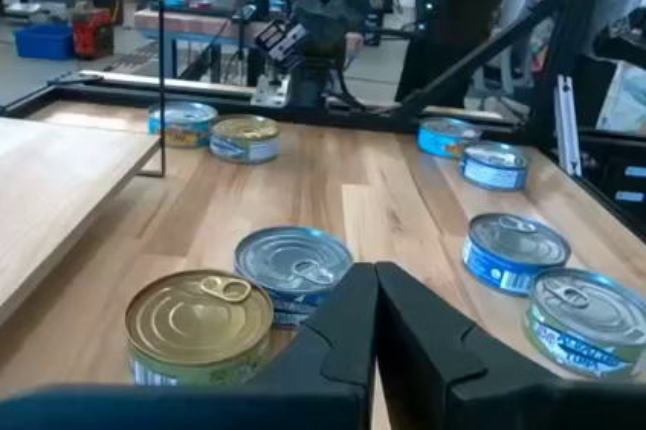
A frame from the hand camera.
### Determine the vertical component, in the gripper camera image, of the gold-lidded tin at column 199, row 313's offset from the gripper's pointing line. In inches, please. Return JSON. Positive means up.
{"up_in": -4.3}

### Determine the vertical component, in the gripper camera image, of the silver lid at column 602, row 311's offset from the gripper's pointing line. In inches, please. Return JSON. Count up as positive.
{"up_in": -5.2}

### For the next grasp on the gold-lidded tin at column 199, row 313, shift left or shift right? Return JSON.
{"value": "left"}

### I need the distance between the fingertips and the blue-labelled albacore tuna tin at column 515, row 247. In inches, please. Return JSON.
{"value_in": 13.1}

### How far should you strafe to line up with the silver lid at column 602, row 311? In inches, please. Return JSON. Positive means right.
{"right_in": 6.9}

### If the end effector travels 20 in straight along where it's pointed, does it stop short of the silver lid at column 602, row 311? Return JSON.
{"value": false}

